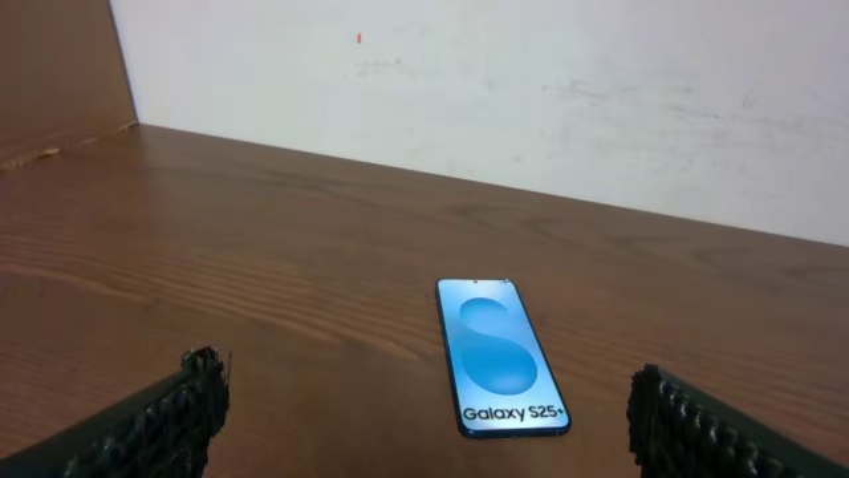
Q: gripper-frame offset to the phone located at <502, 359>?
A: right: 0.056 meters / down: 0.149 meters / forward: 0.178 meters
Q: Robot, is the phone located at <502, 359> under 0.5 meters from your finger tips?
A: yes
